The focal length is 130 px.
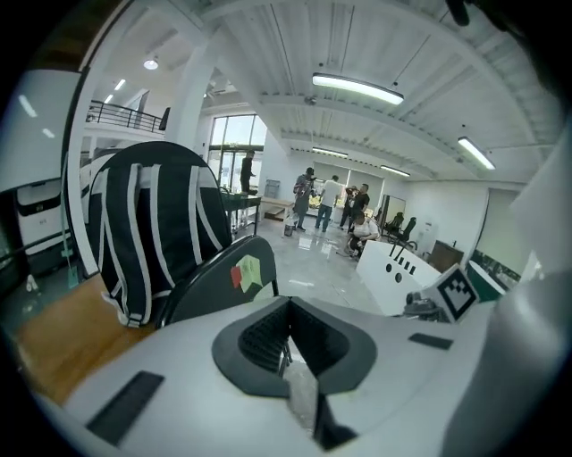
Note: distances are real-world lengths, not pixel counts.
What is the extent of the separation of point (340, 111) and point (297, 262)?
2.794 m

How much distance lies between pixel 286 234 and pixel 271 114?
3.016 m

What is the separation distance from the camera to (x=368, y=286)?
170.4 cm

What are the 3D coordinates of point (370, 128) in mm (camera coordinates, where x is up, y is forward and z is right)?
(2428, 2440, 1913)

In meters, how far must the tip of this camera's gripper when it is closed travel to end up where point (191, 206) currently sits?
0.216

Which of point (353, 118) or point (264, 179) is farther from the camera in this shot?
point (264, 179)

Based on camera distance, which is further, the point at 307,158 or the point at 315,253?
the point at 307,158

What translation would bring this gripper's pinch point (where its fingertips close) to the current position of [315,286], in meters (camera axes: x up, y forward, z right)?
(-0.655, 1.503, 0.329)

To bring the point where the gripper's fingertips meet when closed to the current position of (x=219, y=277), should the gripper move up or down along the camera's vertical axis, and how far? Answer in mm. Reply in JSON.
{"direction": "down", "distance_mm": 24}

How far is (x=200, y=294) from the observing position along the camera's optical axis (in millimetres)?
161

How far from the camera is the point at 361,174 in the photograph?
4835mm

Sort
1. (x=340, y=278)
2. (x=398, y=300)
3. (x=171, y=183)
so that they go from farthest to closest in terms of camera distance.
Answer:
(x=340, y=278)
(x=398, y=300)
(x=171, y=183)

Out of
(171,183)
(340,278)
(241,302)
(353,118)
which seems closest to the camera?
(171,183)

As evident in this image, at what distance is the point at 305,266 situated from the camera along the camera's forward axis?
2.053m

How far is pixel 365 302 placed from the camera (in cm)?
142.4

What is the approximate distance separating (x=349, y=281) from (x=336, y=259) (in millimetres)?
675

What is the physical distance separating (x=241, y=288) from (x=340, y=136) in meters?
4.510

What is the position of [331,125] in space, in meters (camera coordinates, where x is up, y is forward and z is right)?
(2.708, 2.862, 1.074)

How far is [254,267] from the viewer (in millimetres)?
293

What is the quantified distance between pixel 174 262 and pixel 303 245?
2.693 meters

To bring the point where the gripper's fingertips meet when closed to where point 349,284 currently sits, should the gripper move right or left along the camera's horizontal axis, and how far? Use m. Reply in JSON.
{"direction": "right", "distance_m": 0.856}

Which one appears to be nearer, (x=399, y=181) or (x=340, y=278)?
(x=340, y=278)

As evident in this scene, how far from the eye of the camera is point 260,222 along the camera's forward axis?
392.8 centimetres

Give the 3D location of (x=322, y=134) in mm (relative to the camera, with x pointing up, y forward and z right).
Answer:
(2918, 3508, 996)

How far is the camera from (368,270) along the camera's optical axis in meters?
1.801

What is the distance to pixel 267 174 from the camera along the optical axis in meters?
5.301

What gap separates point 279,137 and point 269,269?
4576 mm
